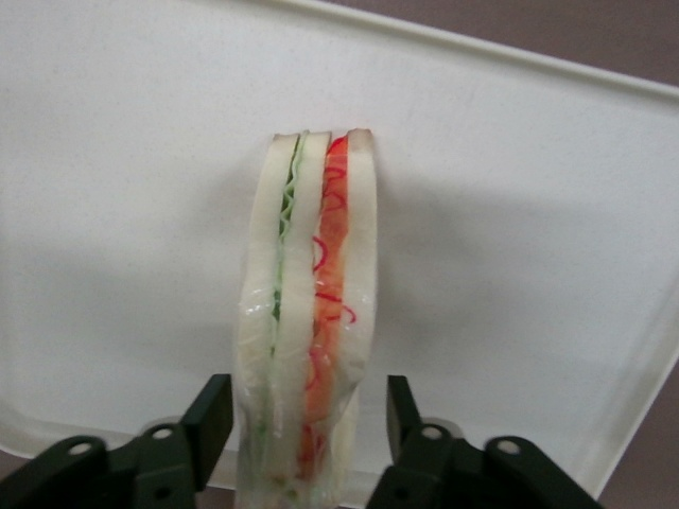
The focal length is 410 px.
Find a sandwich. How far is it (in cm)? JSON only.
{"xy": [309, 308], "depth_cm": 13.6}
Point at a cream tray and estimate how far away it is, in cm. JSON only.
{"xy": [128, 212], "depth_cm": 20.3}
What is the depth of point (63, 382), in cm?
23.8
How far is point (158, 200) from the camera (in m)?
0.20
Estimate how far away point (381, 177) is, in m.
0.20
